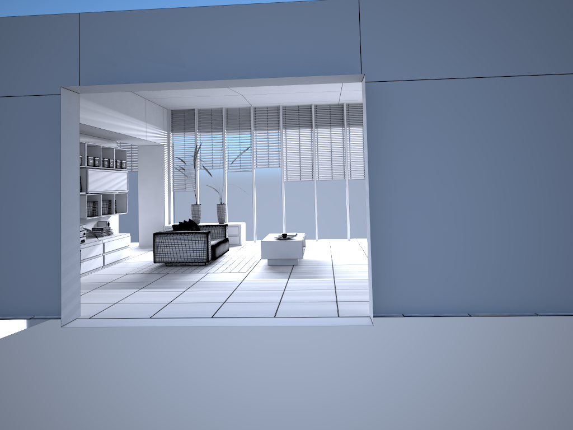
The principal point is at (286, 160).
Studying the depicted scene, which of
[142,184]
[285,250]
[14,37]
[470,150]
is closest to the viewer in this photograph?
[470,150]

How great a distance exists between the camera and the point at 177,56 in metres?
4.94

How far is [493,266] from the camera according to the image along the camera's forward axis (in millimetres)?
4611

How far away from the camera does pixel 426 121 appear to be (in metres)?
4.73

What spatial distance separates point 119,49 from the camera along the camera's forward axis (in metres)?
4.99

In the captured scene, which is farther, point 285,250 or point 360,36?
point 285,250

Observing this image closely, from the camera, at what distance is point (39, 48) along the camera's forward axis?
505cm

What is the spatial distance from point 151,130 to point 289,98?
9.57 feet

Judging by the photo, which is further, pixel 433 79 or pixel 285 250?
pixel 285 250

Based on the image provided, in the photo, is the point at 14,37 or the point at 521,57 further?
the point at 14,37

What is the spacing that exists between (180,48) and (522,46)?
3.32 metres

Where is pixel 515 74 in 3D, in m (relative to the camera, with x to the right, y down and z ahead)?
(2.18, -0.82, 4.68)

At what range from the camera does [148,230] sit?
10.9m

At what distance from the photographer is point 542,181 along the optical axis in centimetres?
462

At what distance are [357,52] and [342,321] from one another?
254 centimetres

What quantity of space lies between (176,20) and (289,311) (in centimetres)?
310

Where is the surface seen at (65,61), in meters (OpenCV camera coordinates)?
(-2.25, -1.00, 5.02)

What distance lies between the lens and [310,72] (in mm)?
4833

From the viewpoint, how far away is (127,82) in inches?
195

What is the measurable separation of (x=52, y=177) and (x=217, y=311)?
2141mm

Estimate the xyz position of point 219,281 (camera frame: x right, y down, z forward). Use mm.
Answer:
(-884, 1602, 6521)

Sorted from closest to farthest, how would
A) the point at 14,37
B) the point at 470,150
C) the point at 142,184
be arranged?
the point at 470,150 < the point at 14,37 < the point at 142,184

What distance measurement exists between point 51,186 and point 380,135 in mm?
3318
